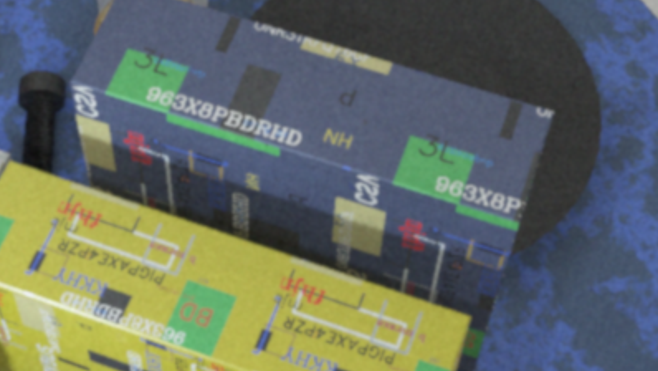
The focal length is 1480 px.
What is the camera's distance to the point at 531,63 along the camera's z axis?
3.290ft

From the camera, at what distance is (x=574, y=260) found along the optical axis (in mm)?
940

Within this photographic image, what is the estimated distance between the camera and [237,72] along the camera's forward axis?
2.070 ft

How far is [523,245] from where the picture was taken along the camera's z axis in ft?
3.024

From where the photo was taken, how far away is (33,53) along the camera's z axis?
1.004m

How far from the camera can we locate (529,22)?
1.014m
